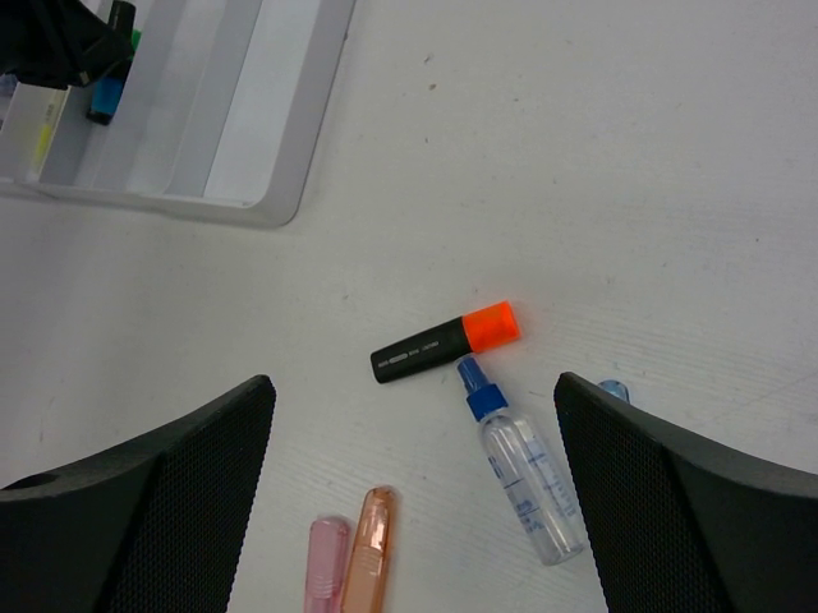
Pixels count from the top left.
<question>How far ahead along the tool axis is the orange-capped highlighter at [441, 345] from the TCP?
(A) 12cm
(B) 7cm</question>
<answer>A</answer>
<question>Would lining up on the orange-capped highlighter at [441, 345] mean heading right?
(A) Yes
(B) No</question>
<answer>A</answer>
